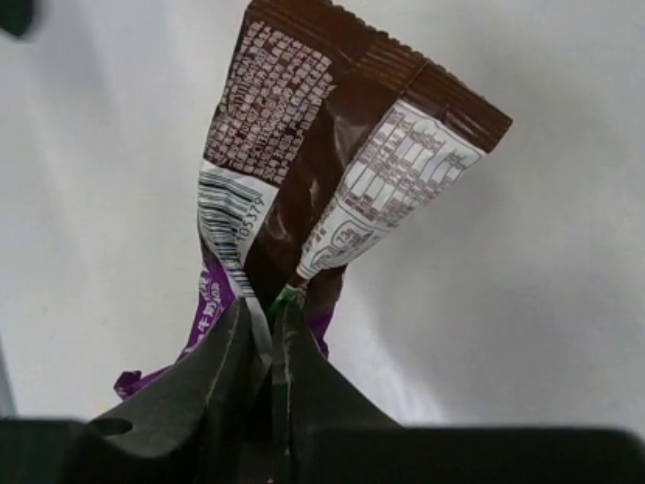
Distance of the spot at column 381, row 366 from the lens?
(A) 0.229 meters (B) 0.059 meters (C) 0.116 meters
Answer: A
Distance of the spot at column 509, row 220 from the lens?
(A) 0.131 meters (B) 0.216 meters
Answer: B
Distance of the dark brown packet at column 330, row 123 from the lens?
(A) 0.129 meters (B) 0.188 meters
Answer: A
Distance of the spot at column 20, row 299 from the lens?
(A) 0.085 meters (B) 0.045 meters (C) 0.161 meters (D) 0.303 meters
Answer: D
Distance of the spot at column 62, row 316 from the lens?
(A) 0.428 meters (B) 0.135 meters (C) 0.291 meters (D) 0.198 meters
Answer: C
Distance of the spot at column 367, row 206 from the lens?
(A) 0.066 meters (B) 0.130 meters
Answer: B
